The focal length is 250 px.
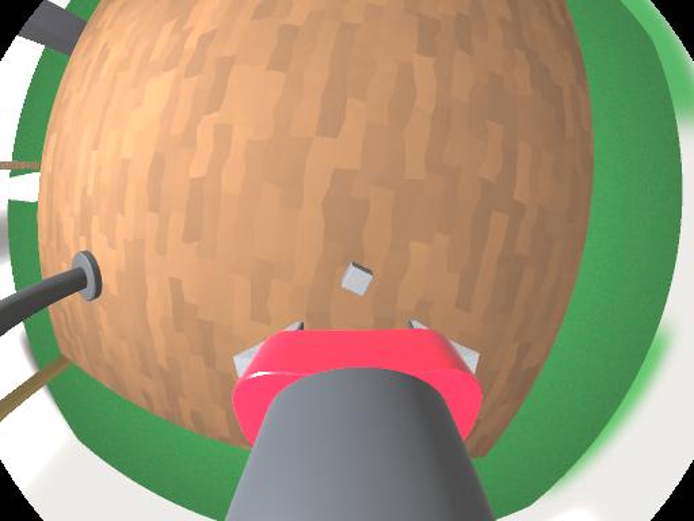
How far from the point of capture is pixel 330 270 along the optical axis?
27.9cm

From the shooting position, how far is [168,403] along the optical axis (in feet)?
1.08

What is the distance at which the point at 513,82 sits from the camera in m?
0.23

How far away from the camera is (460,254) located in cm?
27.8

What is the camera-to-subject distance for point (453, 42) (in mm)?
218

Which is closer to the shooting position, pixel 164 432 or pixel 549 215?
pixel 549 215

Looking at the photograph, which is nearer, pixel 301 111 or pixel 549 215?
pixel 301 111

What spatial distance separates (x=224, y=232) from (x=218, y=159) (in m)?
0.09

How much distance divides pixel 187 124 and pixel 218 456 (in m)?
2.31

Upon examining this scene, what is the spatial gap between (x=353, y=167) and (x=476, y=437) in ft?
1.71

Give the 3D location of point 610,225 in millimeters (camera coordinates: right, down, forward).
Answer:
(1909, -250, 1057)

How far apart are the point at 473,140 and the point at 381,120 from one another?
11.5 centimetres

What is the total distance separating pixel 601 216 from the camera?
1.04 m

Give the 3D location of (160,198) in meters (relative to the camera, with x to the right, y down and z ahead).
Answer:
(-0.245, -0.081, 0.256)

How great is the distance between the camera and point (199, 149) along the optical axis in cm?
24.6

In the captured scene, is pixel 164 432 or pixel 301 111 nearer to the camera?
pixel 301 111

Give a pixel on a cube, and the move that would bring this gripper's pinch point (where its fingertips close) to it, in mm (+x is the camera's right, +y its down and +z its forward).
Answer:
[357, 278], offset (4, -27, 87)

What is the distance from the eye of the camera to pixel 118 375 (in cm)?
32.1
